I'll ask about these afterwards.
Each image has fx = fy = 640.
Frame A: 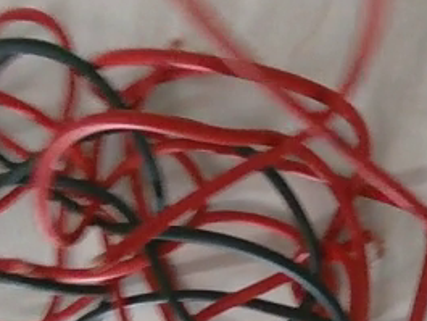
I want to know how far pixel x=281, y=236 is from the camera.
16.1 centimeters.
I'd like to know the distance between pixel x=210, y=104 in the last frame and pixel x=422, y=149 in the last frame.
5.5 centimeters.
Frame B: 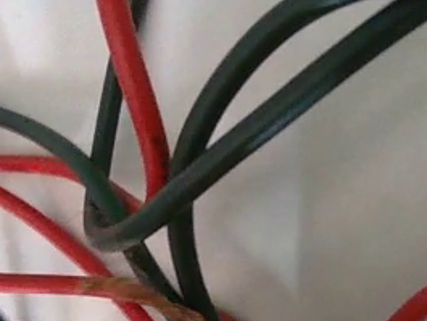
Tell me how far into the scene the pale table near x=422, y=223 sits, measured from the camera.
7.8 centimeters.
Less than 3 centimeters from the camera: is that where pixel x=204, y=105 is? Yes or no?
No.
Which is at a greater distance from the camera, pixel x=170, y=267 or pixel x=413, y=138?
Pixel x=170, y=267.
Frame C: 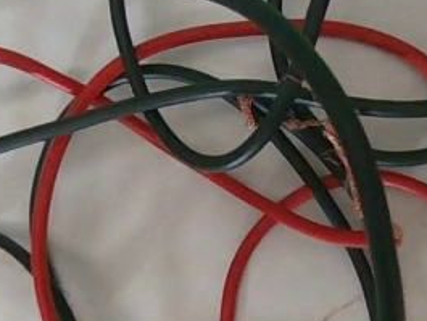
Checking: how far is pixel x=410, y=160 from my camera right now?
12.9 centimeters.
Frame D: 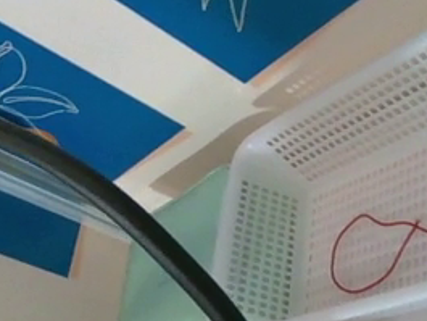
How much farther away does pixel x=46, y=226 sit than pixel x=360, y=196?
29.9 centimeters.
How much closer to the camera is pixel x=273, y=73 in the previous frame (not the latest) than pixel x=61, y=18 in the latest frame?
60.3 centimeters.
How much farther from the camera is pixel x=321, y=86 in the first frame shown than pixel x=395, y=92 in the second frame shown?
6.5 centimeters.
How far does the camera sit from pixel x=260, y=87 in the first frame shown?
16.0 centimeters.
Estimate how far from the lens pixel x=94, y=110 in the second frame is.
10.7 centimeters.
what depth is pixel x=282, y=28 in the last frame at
71.3 centimeters.
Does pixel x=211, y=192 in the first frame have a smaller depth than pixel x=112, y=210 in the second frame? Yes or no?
No.
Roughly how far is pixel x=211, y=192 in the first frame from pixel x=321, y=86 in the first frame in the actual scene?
3.5 centimeters.
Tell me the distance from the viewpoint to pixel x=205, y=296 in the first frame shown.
16.4 centimeters.
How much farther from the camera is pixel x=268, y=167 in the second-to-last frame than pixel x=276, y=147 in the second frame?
5.2 centimeters.
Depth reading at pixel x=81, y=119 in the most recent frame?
89.5 centimeters.
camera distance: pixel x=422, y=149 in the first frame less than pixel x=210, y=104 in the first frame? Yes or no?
Yes.
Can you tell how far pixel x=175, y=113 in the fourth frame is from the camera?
85.9 centimeters.
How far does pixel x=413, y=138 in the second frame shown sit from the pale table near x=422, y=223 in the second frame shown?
1.1 centimeters.
